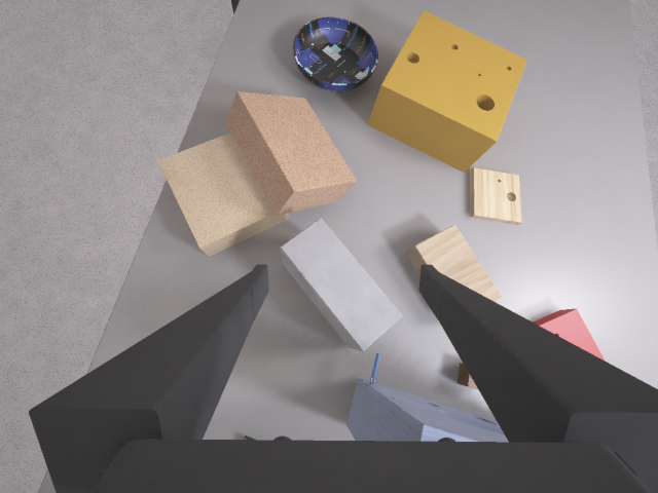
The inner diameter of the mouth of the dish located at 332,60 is 11.6 centimeters.
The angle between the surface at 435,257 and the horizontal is 0°.
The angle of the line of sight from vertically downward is 17°.
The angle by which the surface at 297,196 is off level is 89°.
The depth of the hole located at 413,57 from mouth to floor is 0.9 centimeters.
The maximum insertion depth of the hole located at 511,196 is 0.7 centimeters.
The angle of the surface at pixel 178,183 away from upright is 90°.
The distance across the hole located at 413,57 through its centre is 1.7 centimeters.
